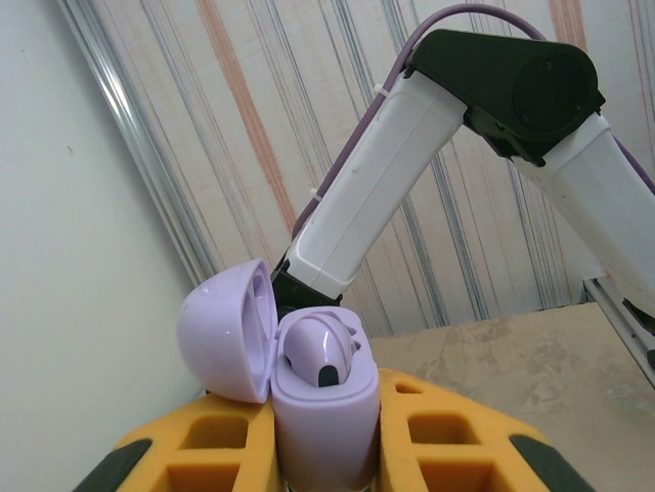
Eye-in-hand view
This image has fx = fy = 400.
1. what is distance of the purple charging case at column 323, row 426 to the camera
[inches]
Approximately 2.7 in.
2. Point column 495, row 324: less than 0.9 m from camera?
Yes.
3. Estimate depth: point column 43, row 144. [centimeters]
Approximately 71.2 cm.
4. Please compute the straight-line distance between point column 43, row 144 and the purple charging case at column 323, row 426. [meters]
Approximately 0.845 m.
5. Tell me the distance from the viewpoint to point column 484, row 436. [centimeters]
Approximately 6.3 cm.
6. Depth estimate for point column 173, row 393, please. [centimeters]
Approximately 84.9 cm.
